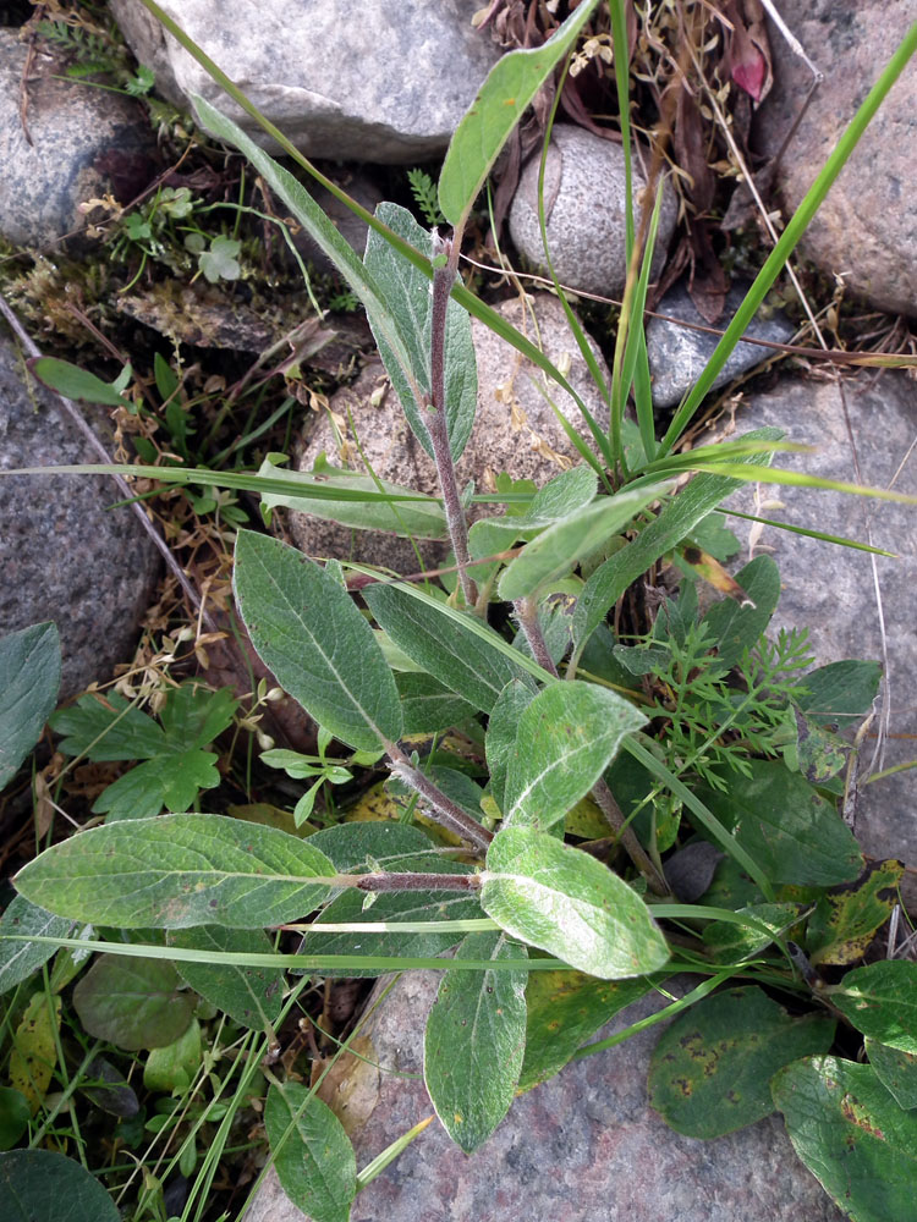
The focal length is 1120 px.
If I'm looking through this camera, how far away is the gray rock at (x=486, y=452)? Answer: 35 cm
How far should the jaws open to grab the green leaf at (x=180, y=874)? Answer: 2 cm
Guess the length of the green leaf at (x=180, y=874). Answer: 6 cm
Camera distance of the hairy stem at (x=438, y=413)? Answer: 24 cm
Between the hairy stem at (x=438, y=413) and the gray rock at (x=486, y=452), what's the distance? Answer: 11 cm
